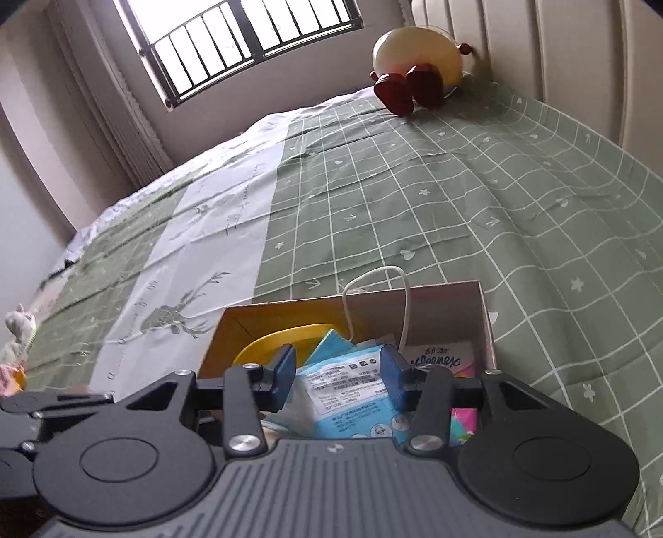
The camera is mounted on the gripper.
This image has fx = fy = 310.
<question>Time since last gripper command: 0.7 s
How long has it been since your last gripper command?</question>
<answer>It has been 0.7 s since my last gripper command.</answer>
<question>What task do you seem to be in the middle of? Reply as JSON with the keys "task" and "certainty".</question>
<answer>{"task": "reaching towards the open box on the bed, perhaps to pick up or put down an item in it", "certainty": "moderate"}</answer>
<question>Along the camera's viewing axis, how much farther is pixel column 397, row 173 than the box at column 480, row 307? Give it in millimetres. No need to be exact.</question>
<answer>239</answer>
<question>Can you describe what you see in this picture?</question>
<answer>My black gripper is in front of an open box holding a blue and white packet and other small items, on a bed with a green and white patterned cover, with a plush toy by the headboard and a barred window behind.</answer>
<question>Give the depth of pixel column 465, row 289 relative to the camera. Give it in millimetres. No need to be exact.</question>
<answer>174</answer>
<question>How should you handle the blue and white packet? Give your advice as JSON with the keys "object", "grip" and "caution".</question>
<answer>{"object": "blue and white packet", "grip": "pinch it gently by a free edge and lift it straight up", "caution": "avoid tearing the thin wrapping or snagging the white cord-like loop nearby"}</answer>
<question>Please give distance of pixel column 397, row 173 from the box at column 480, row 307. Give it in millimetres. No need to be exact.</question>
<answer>292</answer>
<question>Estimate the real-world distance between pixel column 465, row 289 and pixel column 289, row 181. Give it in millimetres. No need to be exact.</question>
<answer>429</answer>
